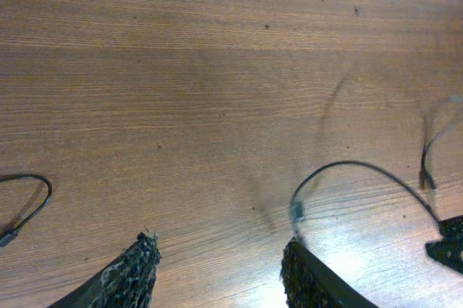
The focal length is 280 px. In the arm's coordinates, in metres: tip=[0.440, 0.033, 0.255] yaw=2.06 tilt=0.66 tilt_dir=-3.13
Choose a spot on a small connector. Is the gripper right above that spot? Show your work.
Small connector: pixel (1, 242)
Where the gripper would land: (150, 205)
Gap right in the picture ≈ -0.149 m
Gap up in the picture ≈ -0.035 m
Picture right, in the arm's axes = (cos(yaw), sin(yaw)) = (cos(2.06), sin(2.06)) = (-0.470, 0.883)
Picture up, in the arm's axes = (-sin(yaw), cos(yaw)) = (-0.883, -0.470)
Move = gap right * picture right + gap up * picture up = -0.149 * (-0.470, 0.883) + (-0.035) * (-0.883, -0.470) = (0.101, -0.115) m
Goal = tip + move = (0.440, 0.033) + (0.101, -0.115) = (0.541, -0.082) m
Distance to move = sqrt(0.101^2 + (-0.115)^2) = 0.153 m
Lined up (within 0.02 m)? 0.153 >= 0.02, so no
